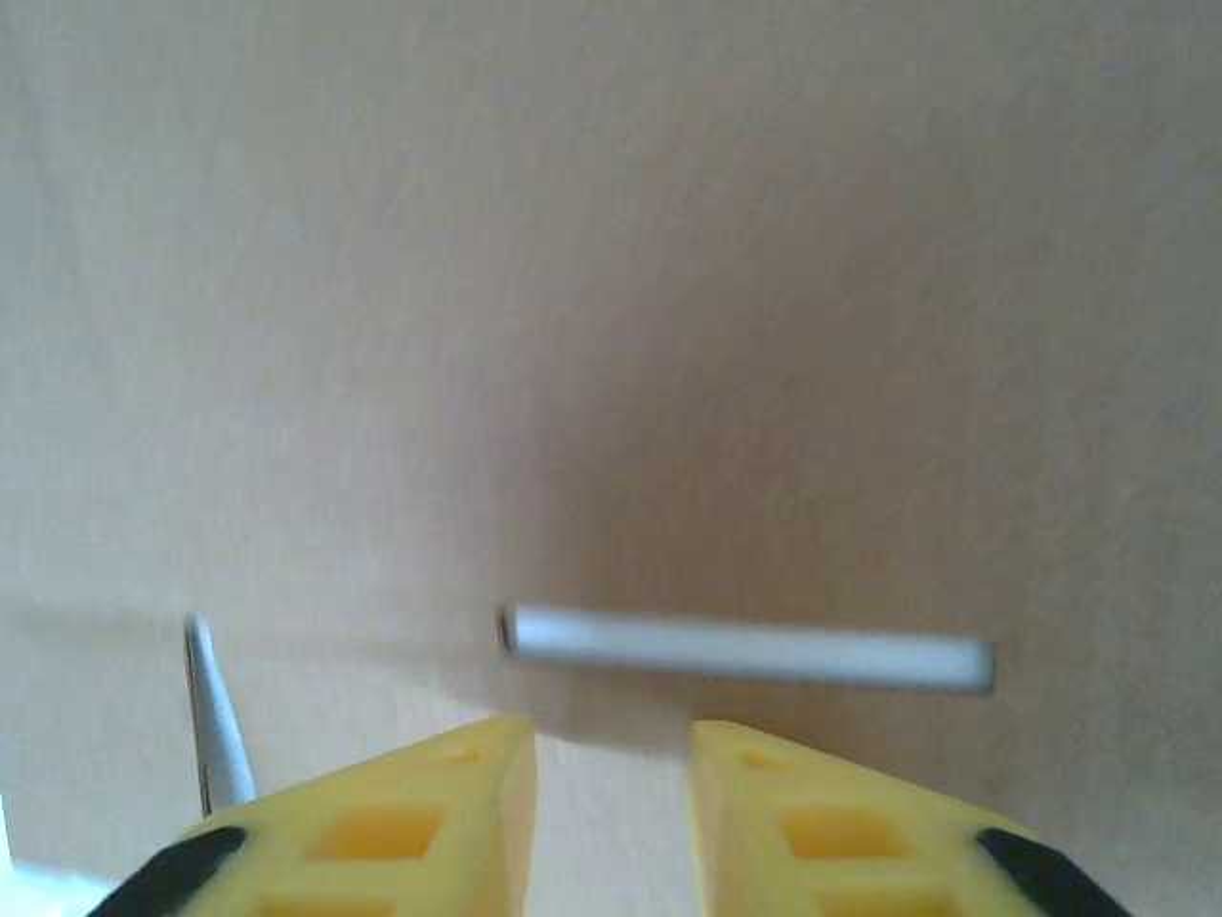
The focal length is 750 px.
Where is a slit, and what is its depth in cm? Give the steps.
Position in the image: (745, 652)
Opposite edges: (499, 632), (993, 668)
Size in the image = √((993 − 499)² + (668 − 632)²) = 495 px
True size ≈ 5.9 cm
Depth = focal length × true size ÷ size in the image = 750 × 5.9 ÷ 495 = 8.9 cm
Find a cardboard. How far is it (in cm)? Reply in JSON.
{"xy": [575, 287], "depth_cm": 8.3}
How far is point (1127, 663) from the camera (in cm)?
7.7
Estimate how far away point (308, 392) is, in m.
0.10
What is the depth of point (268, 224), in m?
0.09
